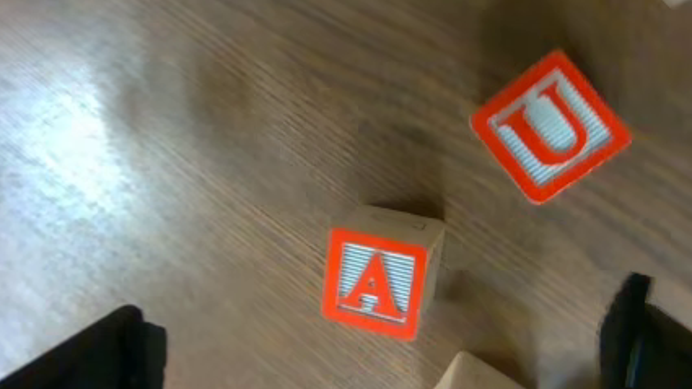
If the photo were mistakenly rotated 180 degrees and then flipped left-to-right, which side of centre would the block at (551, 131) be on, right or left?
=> Right.
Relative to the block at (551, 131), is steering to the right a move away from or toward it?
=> Toward.
